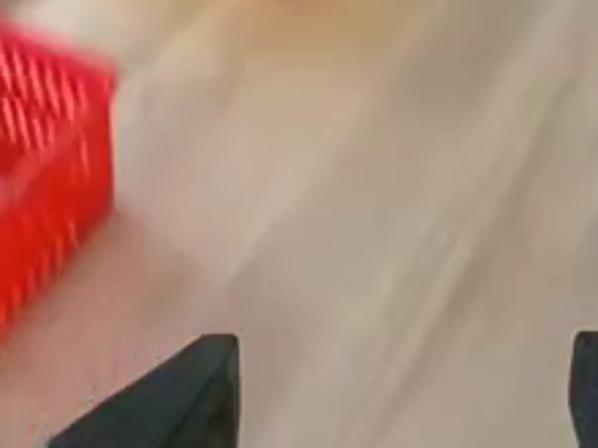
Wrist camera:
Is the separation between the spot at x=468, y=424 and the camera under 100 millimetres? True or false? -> False
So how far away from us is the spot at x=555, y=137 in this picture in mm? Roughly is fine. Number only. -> 304
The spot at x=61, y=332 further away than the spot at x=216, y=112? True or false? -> False
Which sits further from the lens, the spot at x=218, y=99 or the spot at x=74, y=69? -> spot at x=218, y=99
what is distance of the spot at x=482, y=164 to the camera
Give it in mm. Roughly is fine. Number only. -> 301
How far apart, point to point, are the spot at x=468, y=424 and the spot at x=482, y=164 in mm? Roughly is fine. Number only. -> 95
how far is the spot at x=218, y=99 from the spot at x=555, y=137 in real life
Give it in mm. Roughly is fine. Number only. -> 123
